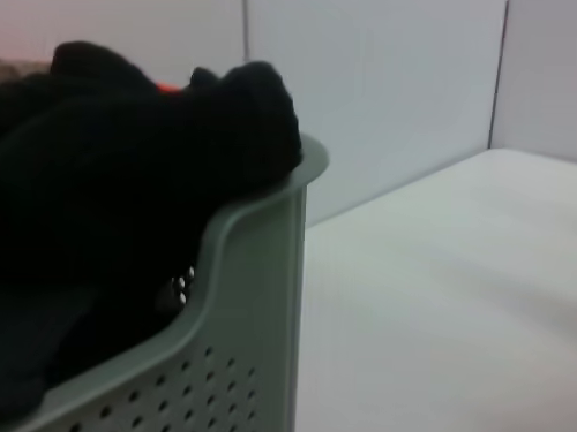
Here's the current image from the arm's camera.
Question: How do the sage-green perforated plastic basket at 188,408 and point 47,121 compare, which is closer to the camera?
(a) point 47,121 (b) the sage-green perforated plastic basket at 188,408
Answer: a

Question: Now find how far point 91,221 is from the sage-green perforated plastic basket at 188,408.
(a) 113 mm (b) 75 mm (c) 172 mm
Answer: b

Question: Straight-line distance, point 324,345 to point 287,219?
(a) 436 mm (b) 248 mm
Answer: b

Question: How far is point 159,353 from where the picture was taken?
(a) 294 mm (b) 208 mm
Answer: b

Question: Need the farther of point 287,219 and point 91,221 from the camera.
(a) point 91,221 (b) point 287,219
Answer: b

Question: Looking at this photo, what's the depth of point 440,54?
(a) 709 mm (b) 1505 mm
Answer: a

